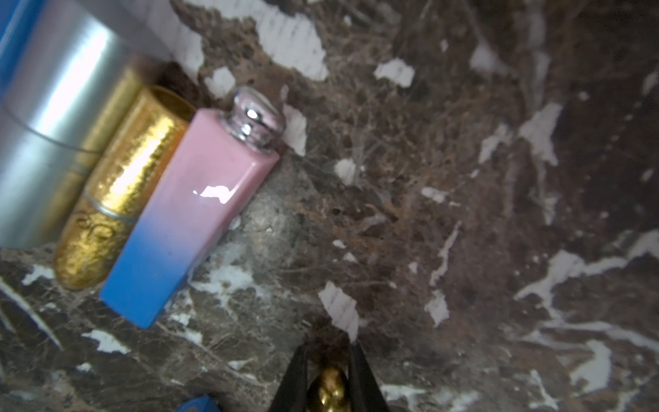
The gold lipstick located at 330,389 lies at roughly 85mm from the camera.
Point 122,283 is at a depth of 73mm.
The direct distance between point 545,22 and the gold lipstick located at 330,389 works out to 127mm.
